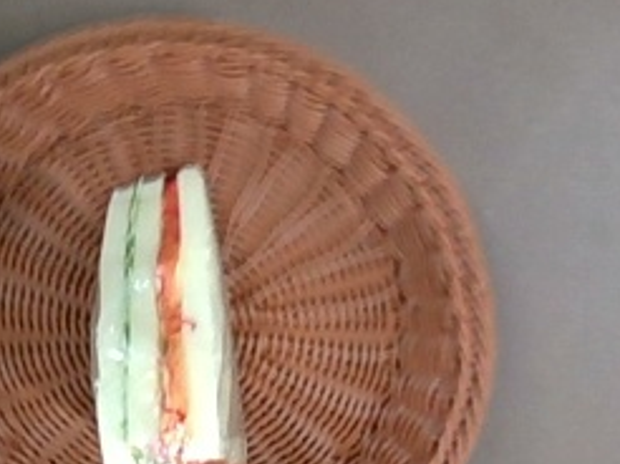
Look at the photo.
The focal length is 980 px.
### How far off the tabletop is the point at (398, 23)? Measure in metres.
0.000

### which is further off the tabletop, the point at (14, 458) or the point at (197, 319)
point at (197, 319)

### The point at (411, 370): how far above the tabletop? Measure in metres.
0.023

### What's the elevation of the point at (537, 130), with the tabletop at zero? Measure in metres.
0.000

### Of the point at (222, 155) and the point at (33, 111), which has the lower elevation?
point at (222, 155)

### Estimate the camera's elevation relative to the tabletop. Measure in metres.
0.495

